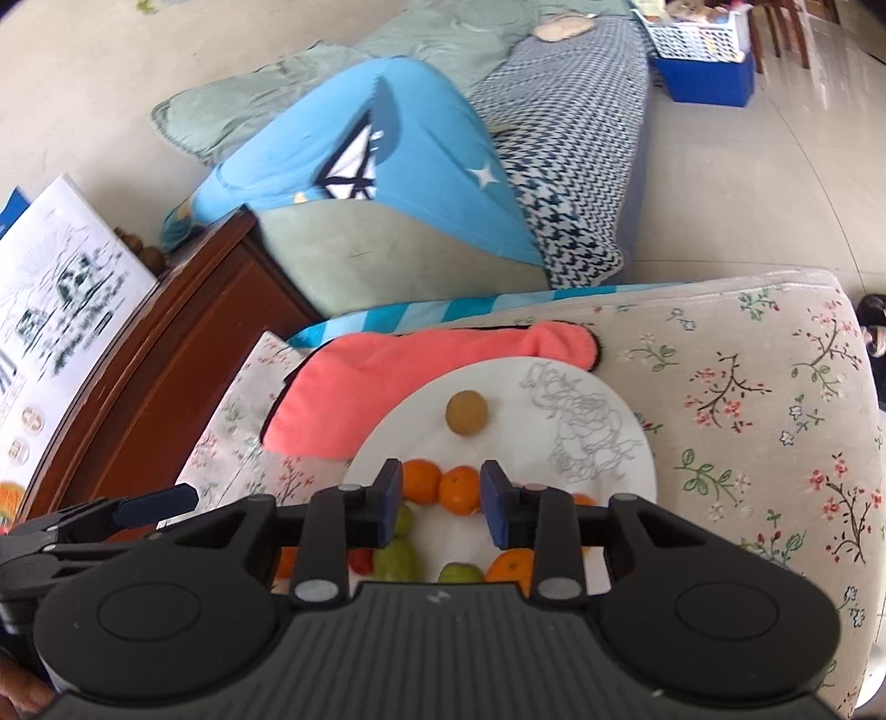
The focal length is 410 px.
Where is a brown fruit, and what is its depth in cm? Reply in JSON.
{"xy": [467, 413], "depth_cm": 26.8}
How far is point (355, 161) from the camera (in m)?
0.316
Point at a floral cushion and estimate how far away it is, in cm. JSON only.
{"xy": [748, 421], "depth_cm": 18.7}
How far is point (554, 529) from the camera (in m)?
0.076
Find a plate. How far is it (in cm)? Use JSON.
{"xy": [587, 443], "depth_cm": 22.5}
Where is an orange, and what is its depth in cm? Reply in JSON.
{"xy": [460, 489], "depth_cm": 22.7}
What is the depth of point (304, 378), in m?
0.368
